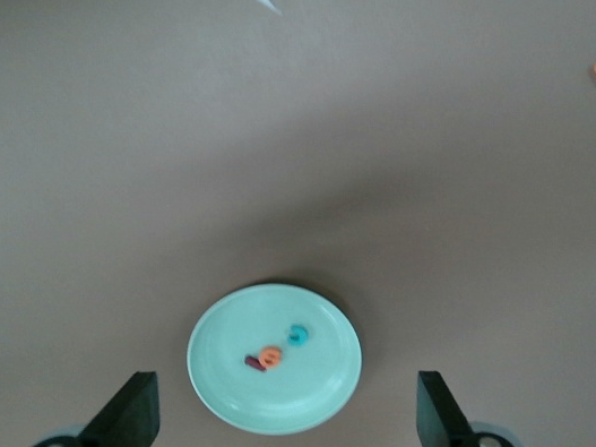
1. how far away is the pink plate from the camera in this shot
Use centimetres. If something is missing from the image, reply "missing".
missing
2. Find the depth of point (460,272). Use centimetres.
49.8 cm.
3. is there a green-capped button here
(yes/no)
No.
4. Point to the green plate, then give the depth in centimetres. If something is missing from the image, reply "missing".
(234,385), 53.1 cm
